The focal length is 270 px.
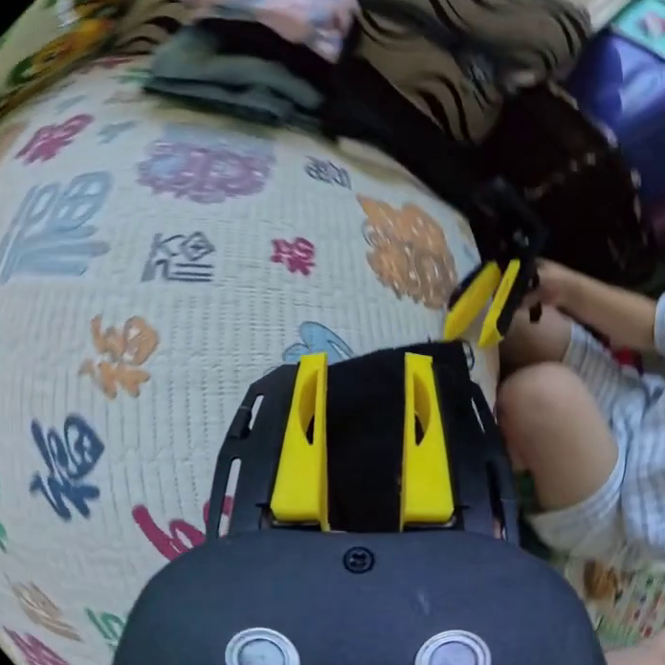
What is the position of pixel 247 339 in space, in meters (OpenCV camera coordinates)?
(-0.062, 0.004, 0.192)

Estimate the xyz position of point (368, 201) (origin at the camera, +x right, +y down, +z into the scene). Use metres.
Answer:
(0.041, -0.160, 0.305)

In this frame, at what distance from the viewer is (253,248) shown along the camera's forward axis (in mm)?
221

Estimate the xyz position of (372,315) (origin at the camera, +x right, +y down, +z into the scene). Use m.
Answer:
(0.037, -0.016, 0.246)

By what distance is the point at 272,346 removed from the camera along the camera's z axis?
198mm

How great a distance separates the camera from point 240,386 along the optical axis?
179 mm

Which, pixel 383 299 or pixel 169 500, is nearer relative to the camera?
pixel 169 500

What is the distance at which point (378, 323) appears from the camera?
0.806 ft

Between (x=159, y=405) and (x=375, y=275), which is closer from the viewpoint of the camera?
(x=159, y=405)

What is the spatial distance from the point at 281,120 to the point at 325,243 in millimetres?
223

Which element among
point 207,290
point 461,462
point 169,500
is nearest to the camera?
point 461,462

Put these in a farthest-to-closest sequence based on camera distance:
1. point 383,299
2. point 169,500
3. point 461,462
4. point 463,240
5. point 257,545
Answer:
point 463,240, point 383,299, point 169,500, point 461,462, point 257,545

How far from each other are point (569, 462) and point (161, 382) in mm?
415

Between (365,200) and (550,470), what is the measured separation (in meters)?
0.41

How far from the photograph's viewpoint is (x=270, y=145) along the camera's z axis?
11.03 inches

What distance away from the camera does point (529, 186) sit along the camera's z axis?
456mm

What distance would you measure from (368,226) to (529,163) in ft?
1.69

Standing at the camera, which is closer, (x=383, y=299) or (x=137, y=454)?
(x=137, y=454)

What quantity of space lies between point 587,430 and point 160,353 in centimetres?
43.2

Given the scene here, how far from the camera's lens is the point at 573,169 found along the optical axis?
0.35m

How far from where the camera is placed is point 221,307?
0.632 ft

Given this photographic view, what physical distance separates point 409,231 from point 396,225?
19 mm

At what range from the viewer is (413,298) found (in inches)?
10.92
